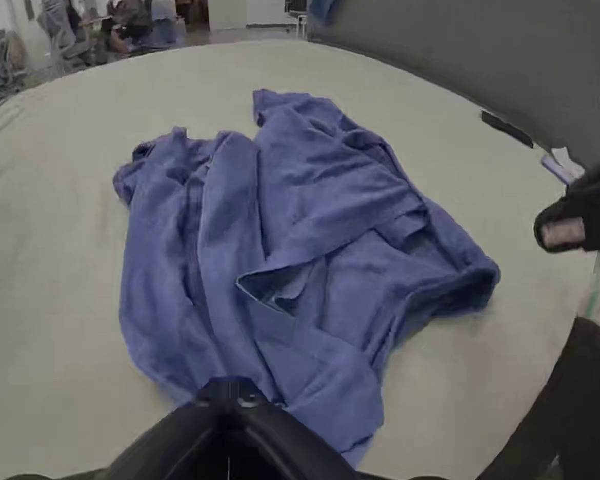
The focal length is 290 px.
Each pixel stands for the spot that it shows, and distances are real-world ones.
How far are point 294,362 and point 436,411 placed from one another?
12.2 cm

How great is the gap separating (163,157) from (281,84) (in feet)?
1.447

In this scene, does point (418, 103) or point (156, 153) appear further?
point (418, 103)

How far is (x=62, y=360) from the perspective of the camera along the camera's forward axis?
0.148 m

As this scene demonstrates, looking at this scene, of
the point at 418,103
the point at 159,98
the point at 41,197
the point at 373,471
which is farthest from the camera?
the point at 418,103

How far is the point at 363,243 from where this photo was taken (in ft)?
0.840

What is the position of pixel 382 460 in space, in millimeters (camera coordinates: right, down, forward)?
(62, 136, 149)

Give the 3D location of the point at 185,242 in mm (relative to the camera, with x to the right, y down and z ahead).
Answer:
(-93, 2, 226)

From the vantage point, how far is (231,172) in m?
0.247

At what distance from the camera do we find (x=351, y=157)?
32.2 cm

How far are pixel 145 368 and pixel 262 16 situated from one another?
8.208m

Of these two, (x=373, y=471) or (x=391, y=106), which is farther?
(x=391, y=106)

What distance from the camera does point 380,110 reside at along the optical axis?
539 millimetres

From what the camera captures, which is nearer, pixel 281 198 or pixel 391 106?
pixel 281 198

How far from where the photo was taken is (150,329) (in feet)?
0.564

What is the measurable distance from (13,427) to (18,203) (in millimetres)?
294

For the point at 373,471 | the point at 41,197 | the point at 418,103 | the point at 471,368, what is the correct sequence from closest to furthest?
1. the point at 373,471
2. the point at 471,368
3. the point at 41,197
4. the point at 418,103

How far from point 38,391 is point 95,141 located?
1.284 ft

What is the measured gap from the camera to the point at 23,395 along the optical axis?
0.393 ft

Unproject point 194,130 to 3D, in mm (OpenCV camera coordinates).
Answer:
(-153, -168, 401)

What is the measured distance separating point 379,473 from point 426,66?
1.099 metres

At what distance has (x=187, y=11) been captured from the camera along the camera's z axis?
5040mm

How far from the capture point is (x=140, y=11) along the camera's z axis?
272.5 centimetres
